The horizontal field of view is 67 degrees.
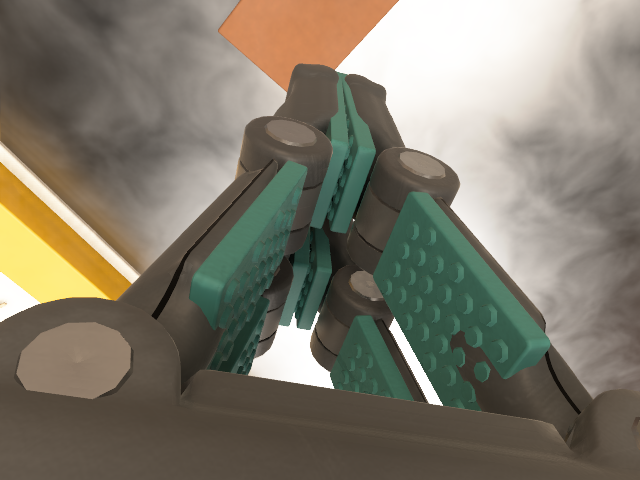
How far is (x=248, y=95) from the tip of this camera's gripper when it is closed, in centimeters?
21.6

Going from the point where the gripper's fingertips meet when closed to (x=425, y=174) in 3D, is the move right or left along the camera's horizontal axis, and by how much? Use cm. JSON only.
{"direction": "right", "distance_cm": 1.9}

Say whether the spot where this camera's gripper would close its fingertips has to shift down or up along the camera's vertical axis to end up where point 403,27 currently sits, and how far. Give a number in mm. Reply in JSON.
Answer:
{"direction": "up", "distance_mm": 117}

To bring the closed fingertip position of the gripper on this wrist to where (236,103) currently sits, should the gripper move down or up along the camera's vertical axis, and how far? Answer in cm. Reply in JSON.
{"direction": "up", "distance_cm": 7.7}

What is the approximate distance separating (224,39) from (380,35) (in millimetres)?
98

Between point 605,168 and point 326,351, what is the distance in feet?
1.117

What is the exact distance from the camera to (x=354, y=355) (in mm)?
97

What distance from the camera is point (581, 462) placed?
0.045 meters

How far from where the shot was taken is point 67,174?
0.354m

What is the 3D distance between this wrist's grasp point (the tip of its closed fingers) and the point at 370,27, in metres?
0.207

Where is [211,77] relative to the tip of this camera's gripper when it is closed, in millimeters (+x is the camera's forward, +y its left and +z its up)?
(187, 70, 91)

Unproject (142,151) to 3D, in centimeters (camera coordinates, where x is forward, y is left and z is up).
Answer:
(34.5, 12.7, 6.3)

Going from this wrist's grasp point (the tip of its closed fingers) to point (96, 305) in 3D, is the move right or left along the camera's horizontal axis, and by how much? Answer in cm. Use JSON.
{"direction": "left", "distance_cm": 1.9}

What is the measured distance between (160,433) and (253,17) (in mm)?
299

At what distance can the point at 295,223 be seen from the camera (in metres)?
0.087

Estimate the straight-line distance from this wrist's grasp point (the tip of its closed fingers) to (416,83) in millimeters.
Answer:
222

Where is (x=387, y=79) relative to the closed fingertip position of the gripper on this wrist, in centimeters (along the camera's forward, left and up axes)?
(19.1, -4.5, 9.1)

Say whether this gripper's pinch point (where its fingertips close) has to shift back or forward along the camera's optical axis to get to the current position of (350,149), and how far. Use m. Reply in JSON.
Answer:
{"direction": "back", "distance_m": 0.032}

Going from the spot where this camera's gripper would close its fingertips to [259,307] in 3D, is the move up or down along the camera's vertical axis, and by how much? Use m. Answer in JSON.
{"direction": "down", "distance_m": 0.028}

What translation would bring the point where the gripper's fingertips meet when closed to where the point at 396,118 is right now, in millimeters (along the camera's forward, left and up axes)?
(207, -54, 69)
